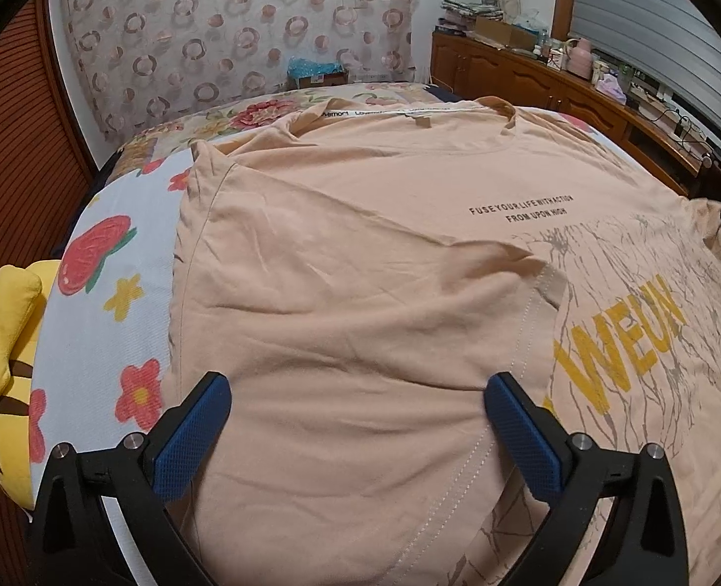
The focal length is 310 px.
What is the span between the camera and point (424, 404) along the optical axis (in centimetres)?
10.6

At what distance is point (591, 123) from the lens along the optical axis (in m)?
0.87

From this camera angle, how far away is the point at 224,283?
13.6 centimetres

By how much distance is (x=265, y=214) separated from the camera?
16.6 cm

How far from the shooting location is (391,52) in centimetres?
153.3

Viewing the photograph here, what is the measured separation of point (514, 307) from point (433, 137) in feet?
0.56

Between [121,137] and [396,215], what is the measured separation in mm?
2123

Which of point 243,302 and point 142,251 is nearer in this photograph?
point 243,302

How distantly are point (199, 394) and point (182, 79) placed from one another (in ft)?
6.52

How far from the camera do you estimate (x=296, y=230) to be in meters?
0.16

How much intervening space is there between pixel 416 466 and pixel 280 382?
0.06 metres

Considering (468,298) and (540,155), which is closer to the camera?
(468,298)

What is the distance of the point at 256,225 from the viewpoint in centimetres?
16.0

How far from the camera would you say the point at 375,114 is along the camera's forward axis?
0.832 feet

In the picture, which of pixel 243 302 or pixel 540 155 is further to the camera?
pixel 540 155

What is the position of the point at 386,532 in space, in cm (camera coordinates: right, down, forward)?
(0.9, 7.9, 7.8)

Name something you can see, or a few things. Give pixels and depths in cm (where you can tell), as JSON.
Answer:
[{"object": "peach T-shirt", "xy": [375, 266], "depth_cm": 14.4}, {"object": "flowered bed sheet", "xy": [116, 306], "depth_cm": 13.3}, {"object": "yellow plush toy", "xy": [7, 346]}]

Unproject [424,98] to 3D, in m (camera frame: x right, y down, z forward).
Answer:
(0.258, -0.780, 1.035)
